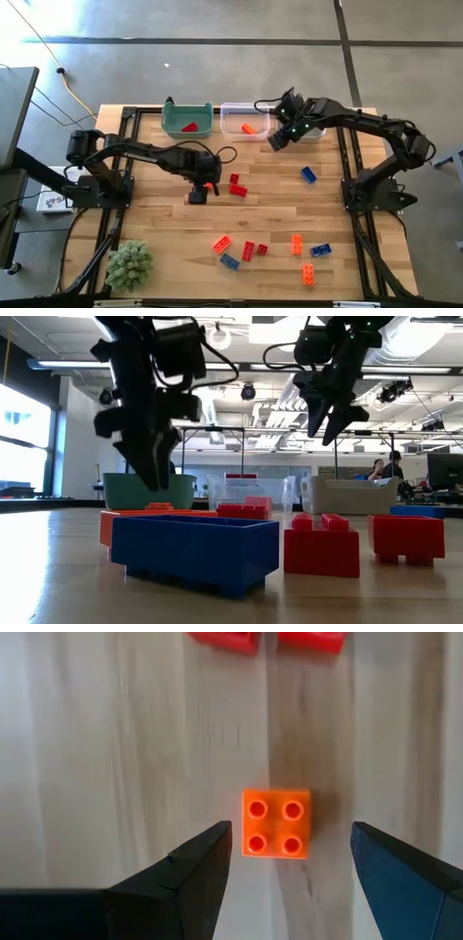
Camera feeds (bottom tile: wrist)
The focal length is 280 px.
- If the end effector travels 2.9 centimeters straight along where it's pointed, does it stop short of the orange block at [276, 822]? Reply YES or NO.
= NO
